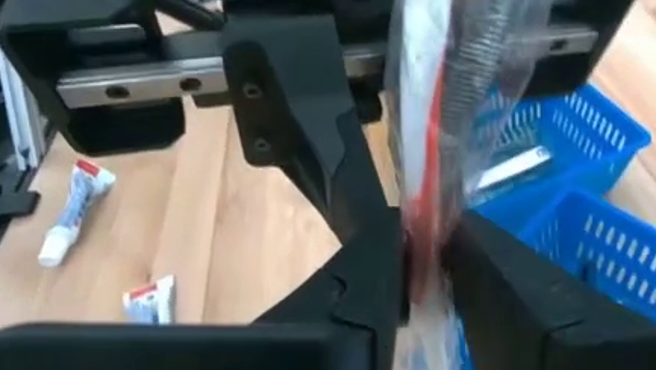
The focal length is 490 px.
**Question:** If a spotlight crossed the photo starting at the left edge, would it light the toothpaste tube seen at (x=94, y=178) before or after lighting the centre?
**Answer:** before

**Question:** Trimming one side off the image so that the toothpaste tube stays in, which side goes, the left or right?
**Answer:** right

